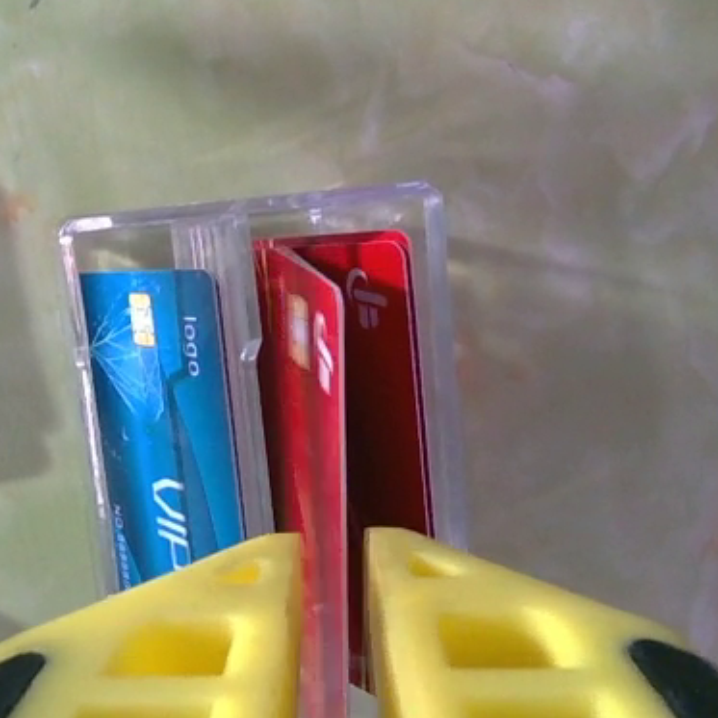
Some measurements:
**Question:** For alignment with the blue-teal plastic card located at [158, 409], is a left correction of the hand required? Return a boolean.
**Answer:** True

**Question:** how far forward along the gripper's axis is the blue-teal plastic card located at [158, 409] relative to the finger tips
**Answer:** 5.8 centimetres.

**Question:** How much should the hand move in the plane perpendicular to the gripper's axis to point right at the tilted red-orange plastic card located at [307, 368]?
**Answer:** Left 0.4 centimetres / up 0.5 centimetres.

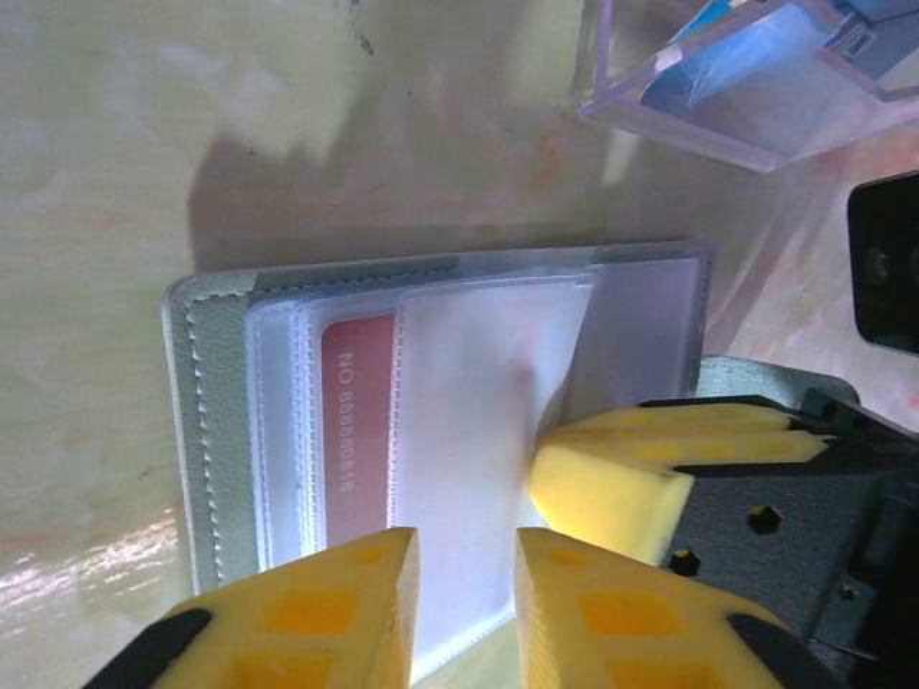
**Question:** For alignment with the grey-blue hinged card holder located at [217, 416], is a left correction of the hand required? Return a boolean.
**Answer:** True

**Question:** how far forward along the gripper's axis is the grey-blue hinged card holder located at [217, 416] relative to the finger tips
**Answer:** 0.9 centimetres.

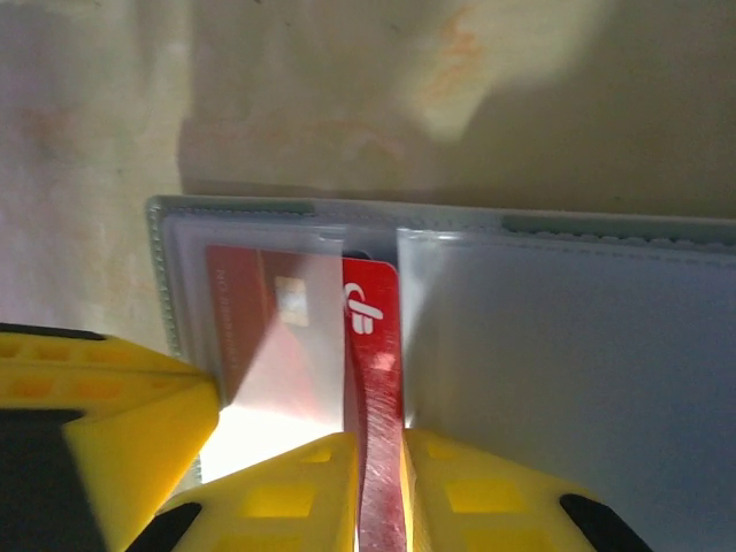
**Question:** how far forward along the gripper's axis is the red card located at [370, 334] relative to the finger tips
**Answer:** 1.0 centimetres.

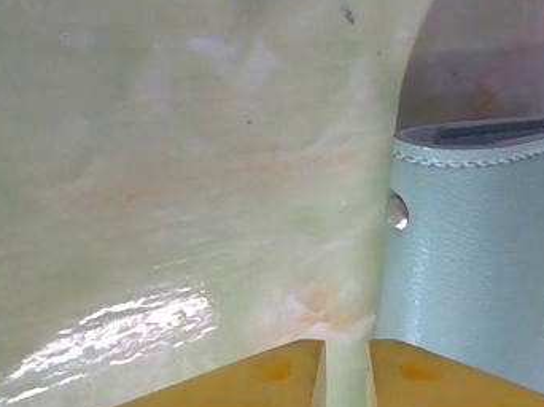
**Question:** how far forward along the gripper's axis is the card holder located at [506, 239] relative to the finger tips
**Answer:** 3.8 centimetres.

